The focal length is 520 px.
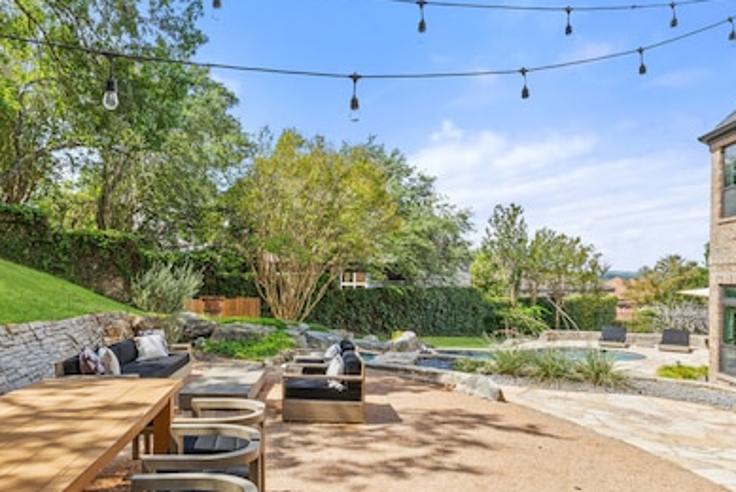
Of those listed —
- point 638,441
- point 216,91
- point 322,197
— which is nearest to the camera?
point 638,441

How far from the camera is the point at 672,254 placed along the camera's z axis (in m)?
28.5

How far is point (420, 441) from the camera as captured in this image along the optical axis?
17.2 ft

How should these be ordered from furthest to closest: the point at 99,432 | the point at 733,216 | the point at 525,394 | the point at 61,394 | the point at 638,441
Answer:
the point at 733,216 → the point at 525,394 → the point at 638,441 → the point at 61,394 → the point at 99,432

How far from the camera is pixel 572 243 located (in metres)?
23.5

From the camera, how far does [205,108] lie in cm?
1768

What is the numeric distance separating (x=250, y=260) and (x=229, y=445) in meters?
12.9

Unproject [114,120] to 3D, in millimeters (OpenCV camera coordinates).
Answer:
(-4324, -2120, 8526)

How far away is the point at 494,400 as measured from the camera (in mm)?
7270

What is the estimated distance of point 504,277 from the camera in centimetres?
2439

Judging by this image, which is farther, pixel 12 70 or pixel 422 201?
pixel 422 201

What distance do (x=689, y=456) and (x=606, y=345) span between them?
13945 millimetres

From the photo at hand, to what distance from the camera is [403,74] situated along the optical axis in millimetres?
6448

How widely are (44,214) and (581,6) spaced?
1379cm

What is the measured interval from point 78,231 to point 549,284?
63.0 ft

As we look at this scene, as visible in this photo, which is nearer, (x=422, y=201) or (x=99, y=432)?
(x=99, y=432)

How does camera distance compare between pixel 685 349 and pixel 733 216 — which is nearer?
pixel 733 216

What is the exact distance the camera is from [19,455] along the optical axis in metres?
1.88

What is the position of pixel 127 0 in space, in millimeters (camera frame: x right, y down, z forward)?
(-3709, -3723, 7861)

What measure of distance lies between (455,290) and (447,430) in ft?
52.3

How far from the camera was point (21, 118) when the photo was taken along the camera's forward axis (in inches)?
493

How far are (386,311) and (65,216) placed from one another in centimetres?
1263

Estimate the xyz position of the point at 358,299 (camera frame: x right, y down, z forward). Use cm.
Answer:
(-46, 197, 1868)
